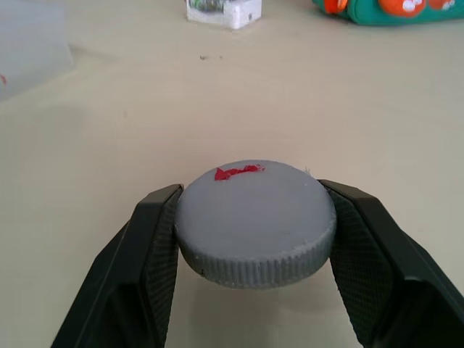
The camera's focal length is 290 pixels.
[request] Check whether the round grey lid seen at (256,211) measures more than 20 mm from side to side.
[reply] yes
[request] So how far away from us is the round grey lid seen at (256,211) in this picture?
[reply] Depth: 7.9 cm.
